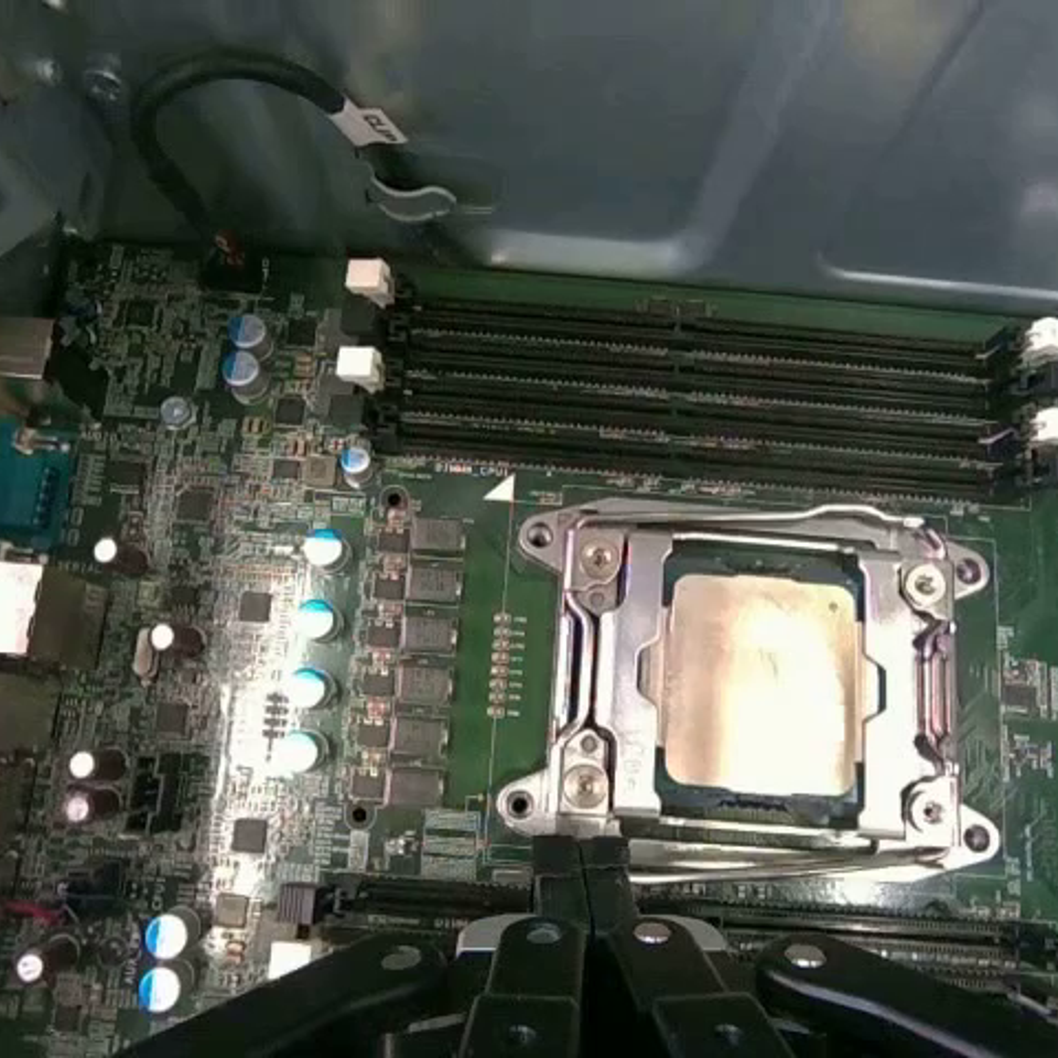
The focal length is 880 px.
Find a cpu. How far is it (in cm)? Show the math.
Location: (759, 686)
Edge pixels: (756, 792), (763, 576)
Span in the image = √((763 − 756)² + (792 − 576)²) = 216 px
True span ≈ 4.3 cm
Depth = focal length × true span ÷ span in the image = 880 × 4.3 ÷ 216 = 17.5 cm
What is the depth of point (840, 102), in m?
0.146
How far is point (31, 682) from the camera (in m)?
0.167
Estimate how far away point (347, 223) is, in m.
0.192
